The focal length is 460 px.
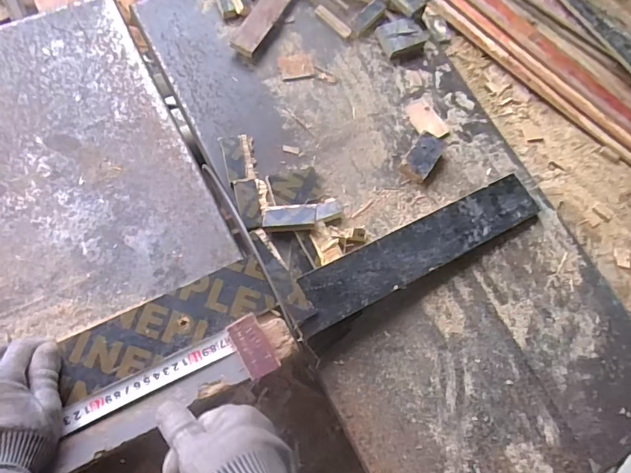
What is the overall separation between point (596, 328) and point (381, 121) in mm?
381

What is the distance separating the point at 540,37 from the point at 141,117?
1423mm

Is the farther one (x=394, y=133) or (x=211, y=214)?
(x=394, y=133)

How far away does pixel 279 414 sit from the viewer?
88.0 centimetres

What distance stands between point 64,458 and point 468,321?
1.506 ft

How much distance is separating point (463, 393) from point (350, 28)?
0.514m

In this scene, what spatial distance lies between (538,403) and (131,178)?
0.560 metres

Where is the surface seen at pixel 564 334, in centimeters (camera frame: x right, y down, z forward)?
(30.7, 12.2, 57.5)

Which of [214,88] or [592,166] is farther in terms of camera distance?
[592,166]

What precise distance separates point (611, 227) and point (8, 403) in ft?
5.396

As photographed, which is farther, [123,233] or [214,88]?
[214,88]

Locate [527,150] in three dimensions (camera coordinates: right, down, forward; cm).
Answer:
(68.7, -27.8, 152.9)

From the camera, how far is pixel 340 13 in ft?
2.223

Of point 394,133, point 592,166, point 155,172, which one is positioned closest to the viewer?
point 155,172

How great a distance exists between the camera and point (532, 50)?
153.8 cm

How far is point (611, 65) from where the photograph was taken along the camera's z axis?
1555 millimetres

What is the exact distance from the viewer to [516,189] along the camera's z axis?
61.9 cm

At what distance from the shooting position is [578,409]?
54.6 cm

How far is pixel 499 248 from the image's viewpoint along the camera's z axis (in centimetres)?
60.2

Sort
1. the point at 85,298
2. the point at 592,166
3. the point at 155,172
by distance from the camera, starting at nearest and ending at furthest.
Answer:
the point at 85,298 → the point at 155,172 → the point at 592,166

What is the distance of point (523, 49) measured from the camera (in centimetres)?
153.9

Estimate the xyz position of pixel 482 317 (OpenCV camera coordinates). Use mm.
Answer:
(205, 100, 571)

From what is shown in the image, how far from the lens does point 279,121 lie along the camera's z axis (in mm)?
623
